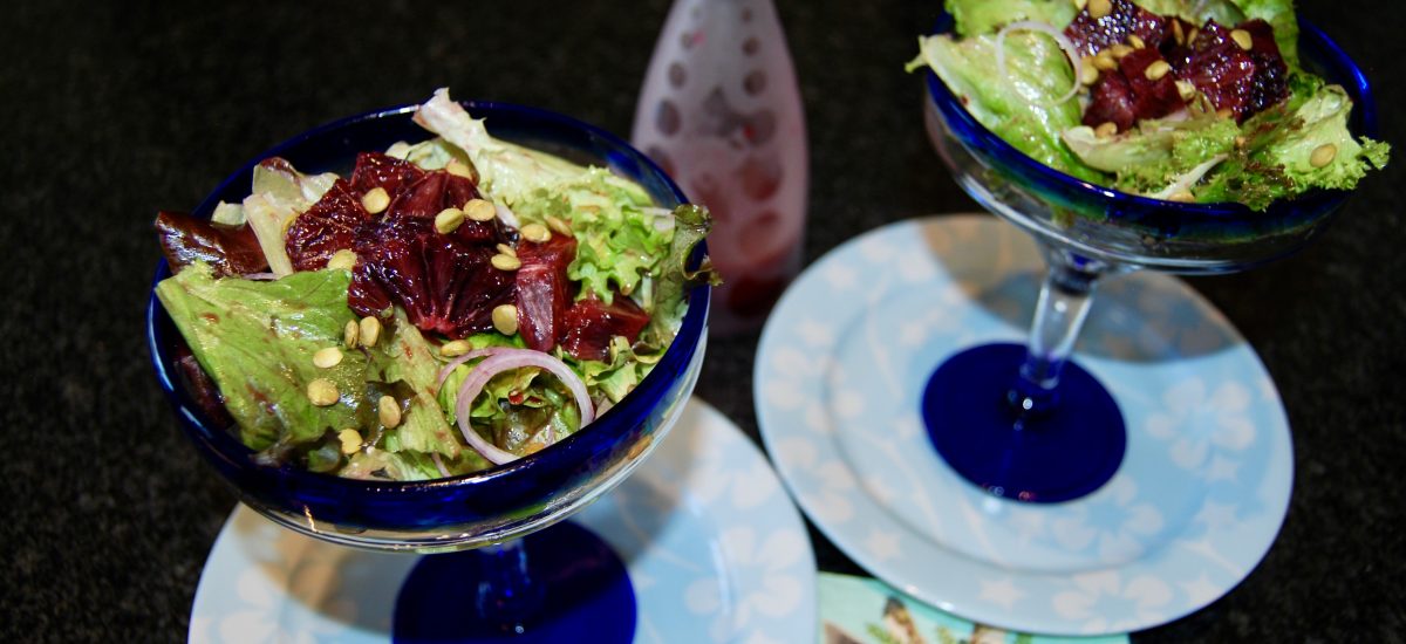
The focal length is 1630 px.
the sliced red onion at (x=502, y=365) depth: 0.37 meters
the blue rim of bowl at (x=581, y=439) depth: 0.35 meters
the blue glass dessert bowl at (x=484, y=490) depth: 0.35 meters
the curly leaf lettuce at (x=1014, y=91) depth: 0.45 meters
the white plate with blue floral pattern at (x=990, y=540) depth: 0.48 meters
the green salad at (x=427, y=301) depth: 0.38 meters
